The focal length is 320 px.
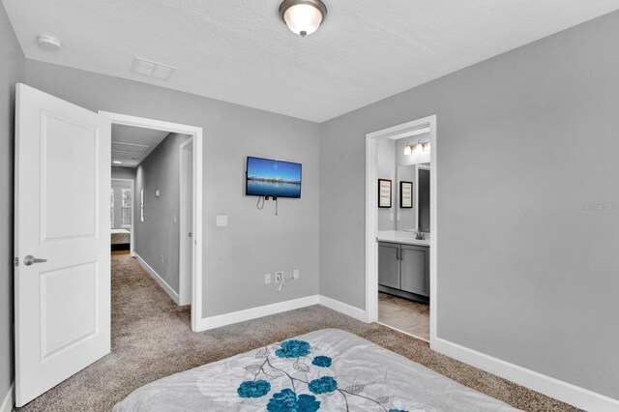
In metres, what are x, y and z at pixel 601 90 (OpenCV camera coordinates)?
(1.89, -0.75, 2.06)

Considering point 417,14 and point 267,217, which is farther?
point 267,217

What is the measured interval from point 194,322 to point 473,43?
3.65 metres

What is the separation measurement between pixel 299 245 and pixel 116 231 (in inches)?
332

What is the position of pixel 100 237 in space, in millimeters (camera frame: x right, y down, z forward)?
(-1832, 275, 2779)

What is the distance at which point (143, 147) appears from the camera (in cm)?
615

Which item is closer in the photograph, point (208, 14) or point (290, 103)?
point (208, 14)

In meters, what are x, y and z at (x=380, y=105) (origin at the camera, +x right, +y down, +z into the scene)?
(0.81, -1.13, 3.60)

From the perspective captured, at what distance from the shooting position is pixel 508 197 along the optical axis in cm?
251

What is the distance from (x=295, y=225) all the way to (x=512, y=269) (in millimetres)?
2517

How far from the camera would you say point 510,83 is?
2490 millimetres

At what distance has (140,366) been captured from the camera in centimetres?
264

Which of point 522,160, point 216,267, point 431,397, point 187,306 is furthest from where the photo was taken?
point 187,306

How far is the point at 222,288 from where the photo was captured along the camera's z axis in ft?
11.9

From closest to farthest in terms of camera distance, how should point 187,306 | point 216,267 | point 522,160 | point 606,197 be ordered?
point 606,197, point 522,160, point 216,267, point 187,306

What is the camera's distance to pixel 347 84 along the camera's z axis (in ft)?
10.4

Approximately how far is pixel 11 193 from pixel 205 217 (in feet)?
5.28

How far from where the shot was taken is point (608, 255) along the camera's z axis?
6.63 ft

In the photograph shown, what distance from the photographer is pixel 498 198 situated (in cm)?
257

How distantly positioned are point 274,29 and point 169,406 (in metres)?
2.26

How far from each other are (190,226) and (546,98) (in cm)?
406

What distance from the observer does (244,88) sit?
3.28 m

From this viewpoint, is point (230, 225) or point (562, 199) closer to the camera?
point (562, 199)
